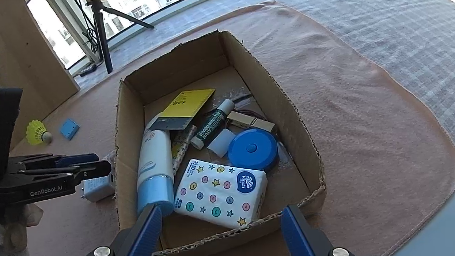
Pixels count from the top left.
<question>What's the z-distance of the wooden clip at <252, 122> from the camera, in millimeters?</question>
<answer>240 mm</answer>
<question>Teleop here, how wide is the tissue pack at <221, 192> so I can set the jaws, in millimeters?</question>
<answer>52 mm</answer>
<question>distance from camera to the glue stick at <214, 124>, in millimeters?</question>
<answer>258 mm</answer>
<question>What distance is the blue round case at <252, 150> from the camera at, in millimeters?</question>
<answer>217 mm</answer>
